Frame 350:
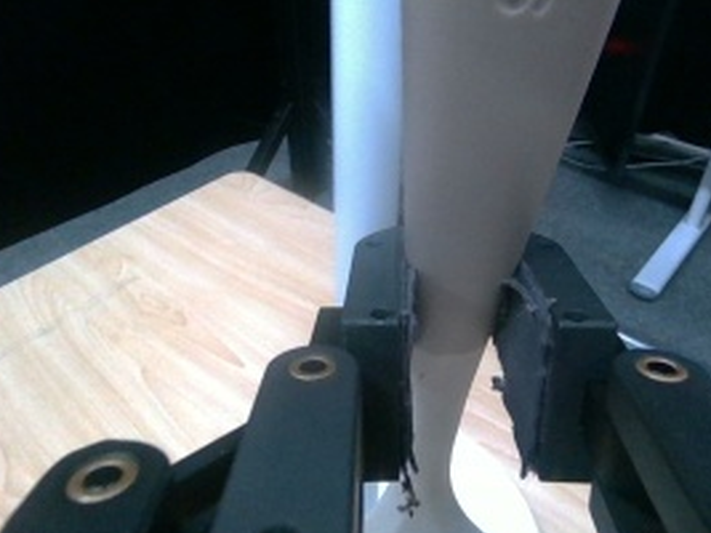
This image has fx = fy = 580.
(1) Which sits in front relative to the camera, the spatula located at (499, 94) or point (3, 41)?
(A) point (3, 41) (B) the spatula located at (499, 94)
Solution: B
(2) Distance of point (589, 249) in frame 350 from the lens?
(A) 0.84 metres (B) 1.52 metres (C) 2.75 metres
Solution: B
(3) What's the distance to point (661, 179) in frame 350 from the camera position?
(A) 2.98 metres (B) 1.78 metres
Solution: B
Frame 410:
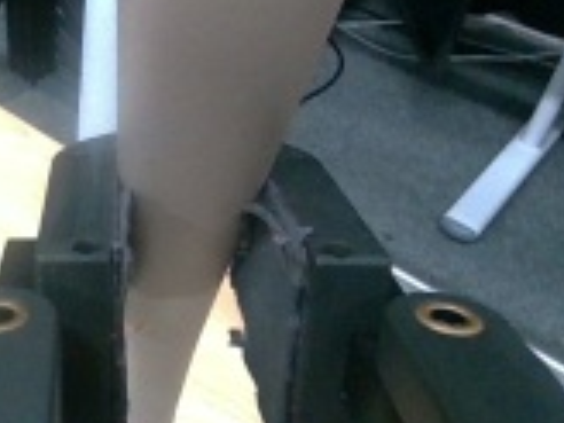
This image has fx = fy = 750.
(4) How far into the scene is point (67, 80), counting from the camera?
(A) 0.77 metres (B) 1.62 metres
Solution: B
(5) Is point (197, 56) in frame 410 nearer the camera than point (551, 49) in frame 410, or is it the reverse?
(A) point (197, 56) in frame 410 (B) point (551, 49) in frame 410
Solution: A
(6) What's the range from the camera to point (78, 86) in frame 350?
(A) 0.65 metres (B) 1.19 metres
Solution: B
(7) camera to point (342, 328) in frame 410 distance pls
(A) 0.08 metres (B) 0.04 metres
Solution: A
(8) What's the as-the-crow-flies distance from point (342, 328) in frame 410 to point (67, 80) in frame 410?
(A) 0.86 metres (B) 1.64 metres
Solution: B
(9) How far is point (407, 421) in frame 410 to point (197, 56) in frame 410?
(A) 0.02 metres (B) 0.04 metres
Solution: B
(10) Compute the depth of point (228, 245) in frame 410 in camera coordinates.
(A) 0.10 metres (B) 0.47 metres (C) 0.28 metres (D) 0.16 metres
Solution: A
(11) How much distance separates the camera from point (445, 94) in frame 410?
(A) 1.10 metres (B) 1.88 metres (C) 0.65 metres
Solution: B
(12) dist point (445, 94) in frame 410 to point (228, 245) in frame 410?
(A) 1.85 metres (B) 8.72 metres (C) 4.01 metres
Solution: A
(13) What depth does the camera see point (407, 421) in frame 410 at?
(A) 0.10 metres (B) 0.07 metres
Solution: B
